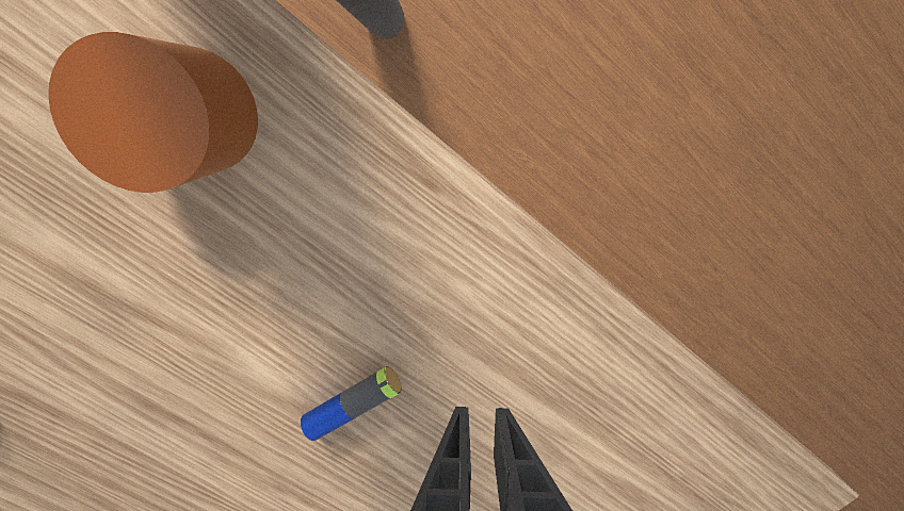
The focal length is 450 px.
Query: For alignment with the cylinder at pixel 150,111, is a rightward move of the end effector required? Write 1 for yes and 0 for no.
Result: 0
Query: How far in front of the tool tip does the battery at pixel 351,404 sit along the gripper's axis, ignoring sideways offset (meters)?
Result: Around 0.113 meters forward.
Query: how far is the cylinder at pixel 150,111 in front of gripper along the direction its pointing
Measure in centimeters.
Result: That'd be 4.9 centimeters.
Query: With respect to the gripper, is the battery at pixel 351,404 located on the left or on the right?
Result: Should be left.
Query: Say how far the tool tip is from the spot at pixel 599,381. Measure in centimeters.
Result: About 16.8 centimeters straight-line.
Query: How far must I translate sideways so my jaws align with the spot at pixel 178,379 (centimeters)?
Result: Something like 18.4 centimeters to the left.
